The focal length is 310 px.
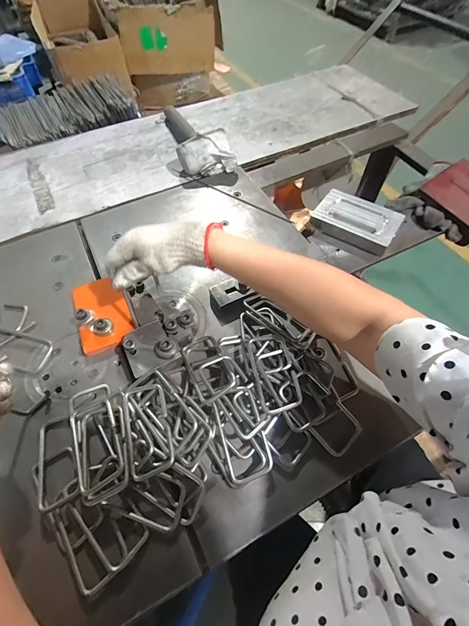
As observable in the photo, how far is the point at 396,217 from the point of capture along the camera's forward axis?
0.553m

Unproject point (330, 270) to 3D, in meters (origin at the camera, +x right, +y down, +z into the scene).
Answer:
(0.107, -0.047, 0.344)

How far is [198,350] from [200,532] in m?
0.215

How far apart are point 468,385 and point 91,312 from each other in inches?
17.88

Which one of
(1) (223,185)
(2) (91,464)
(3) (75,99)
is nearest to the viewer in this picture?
(2) (91,464)

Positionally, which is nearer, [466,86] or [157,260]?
[157,260]

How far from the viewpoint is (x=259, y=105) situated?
0.868 m

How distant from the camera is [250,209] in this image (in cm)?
59.7

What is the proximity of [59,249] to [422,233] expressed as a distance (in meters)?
0.656

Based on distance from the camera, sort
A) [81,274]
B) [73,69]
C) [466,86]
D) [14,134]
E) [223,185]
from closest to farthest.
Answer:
[81,274] < [223,185] < [466,86] < [14,134] < [73,69]

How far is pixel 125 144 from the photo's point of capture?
74.5 cm

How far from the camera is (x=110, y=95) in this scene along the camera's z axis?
143.3cm

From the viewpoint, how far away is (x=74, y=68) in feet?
5.468

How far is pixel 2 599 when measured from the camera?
0.887 ft

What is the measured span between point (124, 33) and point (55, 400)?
7.998ft

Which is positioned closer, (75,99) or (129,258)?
(129,258)

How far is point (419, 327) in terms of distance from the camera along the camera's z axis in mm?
287

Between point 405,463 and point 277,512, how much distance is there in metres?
0.314

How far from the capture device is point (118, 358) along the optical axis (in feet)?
1.458

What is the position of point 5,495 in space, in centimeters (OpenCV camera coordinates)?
(-26.5, 21.0, 35.7)

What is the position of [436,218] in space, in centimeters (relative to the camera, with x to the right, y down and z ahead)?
(36.2, -16.9, 55.4)

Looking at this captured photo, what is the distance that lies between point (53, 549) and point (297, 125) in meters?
0.947

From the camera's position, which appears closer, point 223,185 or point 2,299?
point 2,299
